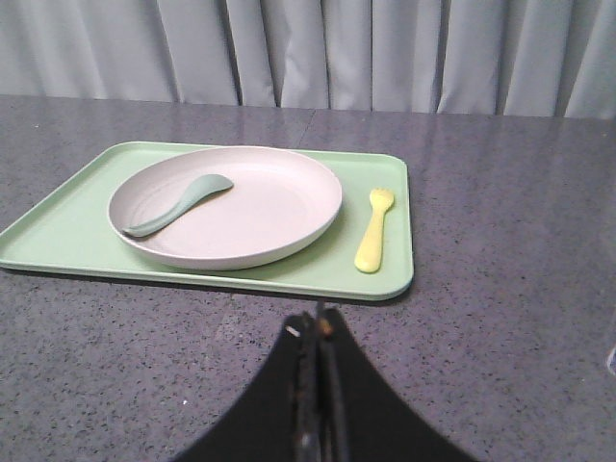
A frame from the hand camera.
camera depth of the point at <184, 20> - 29 in
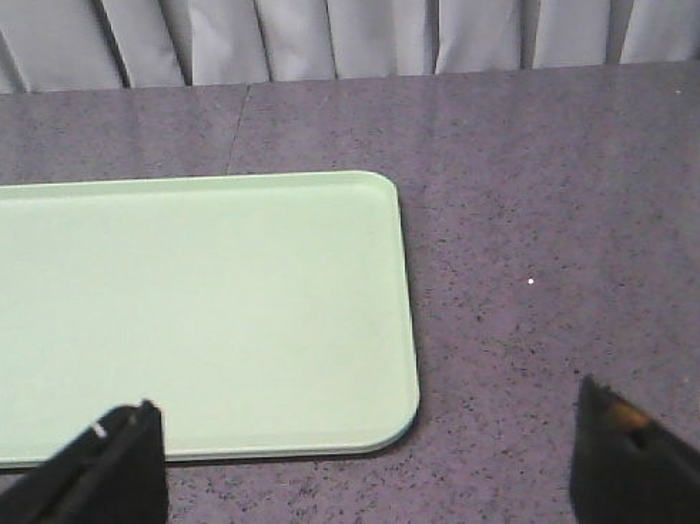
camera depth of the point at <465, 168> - 23 in
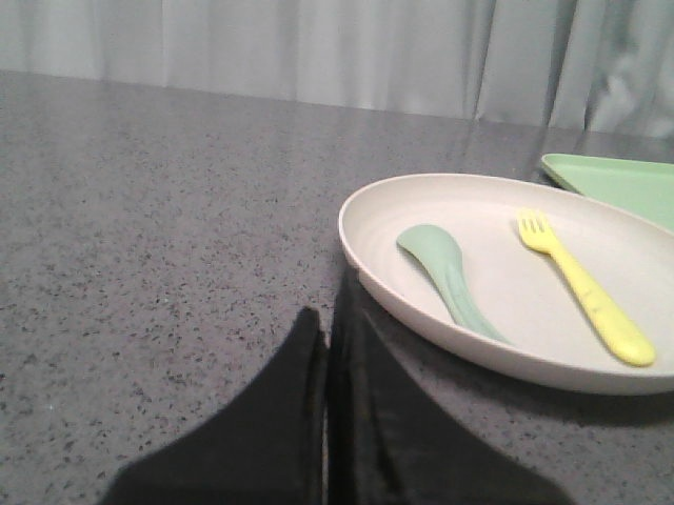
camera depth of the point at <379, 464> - 3 in
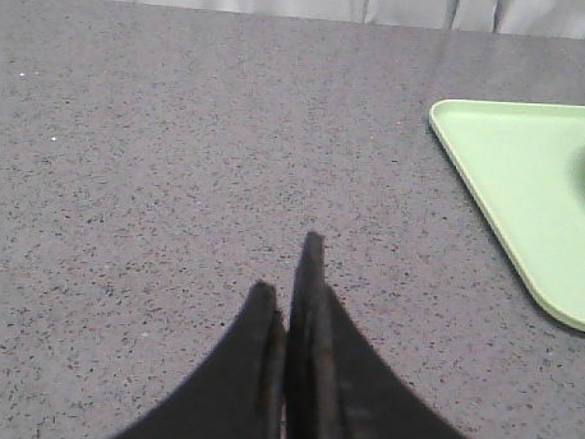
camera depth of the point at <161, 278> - 14 in
